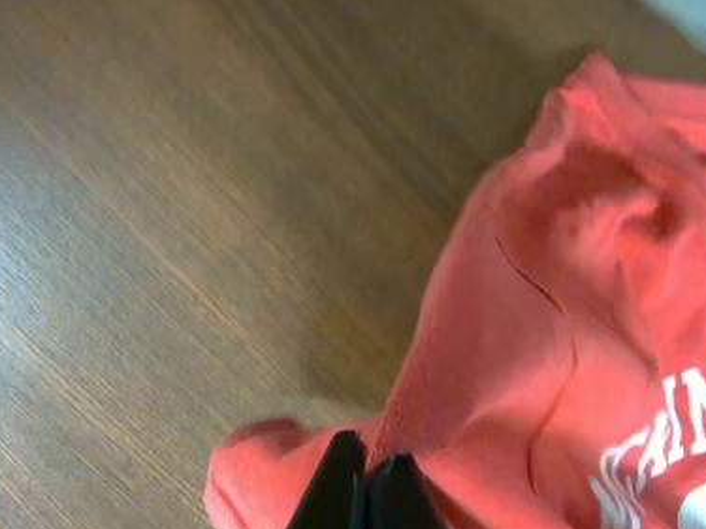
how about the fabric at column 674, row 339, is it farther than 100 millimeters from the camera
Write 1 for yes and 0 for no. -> 1
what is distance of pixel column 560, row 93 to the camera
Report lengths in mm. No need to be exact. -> 292 millimeters
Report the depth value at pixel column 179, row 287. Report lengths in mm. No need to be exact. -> 294 millimeters
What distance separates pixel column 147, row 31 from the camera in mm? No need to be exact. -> 292 millimeters
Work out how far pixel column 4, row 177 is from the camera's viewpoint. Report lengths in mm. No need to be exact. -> 293 millimeters
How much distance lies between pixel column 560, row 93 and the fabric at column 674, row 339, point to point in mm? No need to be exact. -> 132 millimeters
